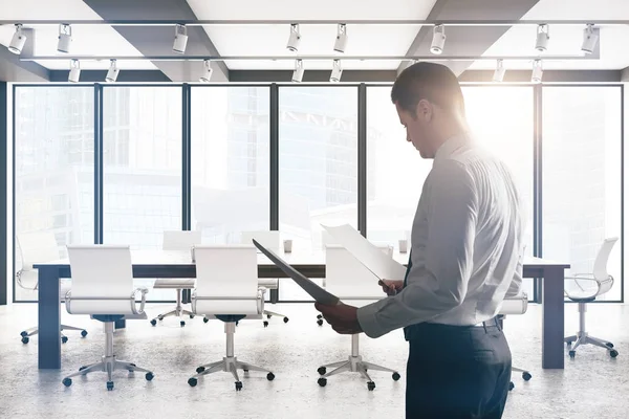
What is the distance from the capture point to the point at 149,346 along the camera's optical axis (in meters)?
5.88

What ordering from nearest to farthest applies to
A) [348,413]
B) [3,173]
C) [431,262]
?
[431,262], [348,413], [3,173]

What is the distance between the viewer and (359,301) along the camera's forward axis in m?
4.63

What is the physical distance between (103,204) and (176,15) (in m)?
3.94

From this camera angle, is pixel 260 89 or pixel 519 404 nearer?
pixel 519 404

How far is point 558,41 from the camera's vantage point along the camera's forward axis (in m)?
6.71

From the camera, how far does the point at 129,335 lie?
6336 mm

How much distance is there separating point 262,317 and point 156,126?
306 centimetres

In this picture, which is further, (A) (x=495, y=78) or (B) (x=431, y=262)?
(A) (x=495, y=78)

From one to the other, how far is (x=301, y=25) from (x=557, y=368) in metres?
3.83

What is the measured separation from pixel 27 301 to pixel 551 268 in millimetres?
6554

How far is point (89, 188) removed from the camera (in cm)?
846

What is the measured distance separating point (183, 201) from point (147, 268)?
3.48m

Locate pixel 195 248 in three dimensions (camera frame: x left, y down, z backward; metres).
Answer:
(0.82, 0.27, -4.41)

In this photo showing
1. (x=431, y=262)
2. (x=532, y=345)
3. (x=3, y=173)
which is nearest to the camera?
(x=431, y=262)

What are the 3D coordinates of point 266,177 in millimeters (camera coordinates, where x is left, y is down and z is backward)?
(623, -418, -8391)

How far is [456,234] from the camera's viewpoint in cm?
131

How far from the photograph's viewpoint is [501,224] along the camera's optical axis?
1.44 m

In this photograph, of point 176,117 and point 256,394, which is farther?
point 176,117

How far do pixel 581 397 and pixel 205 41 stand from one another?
4.77 metres

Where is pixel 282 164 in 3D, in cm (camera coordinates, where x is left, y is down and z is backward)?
(42, -58, -842)

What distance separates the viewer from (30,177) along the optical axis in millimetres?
8414

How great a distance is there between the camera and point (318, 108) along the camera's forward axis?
8469mm
